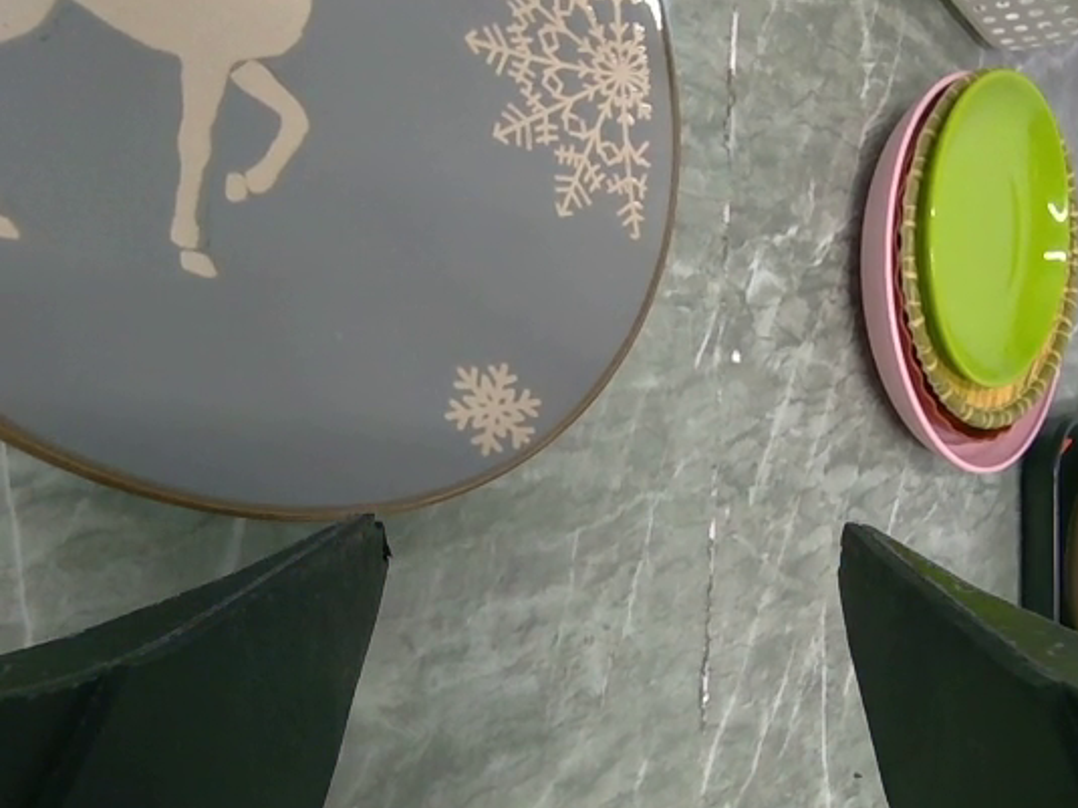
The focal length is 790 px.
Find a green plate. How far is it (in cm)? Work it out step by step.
Pixel: (996, 196)
Edges: (995, 71), (995, 385)
Span in the image = 385 - 71 = 314 px
Real span: about 14.9 cm
Distance = focal length * real span / span in the image = 790 * 14.9 / 314 = 37.5 cm
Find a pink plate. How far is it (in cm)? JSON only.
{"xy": [974, 454], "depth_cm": 40.1}
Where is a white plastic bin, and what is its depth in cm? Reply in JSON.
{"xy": [1022, 1], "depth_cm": 38.9}
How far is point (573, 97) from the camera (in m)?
0.224
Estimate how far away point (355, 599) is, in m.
0.134
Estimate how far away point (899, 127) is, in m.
0.353
